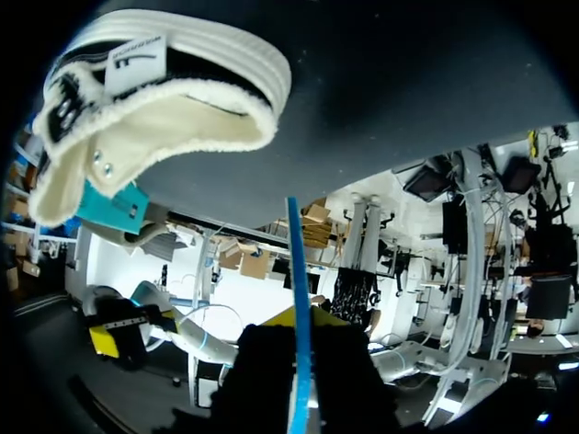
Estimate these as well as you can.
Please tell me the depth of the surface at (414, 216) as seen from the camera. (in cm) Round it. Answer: ~206 cm
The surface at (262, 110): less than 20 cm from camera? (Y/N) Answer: Y
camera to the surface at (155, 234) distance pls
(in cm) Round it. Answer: ~192 cm
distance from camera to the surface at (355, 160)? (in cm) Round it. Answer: ~19 cm
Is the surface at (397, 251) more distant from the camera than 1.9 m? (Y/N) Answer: Y
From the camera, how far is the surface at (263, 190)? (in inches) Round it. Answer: ~13 in
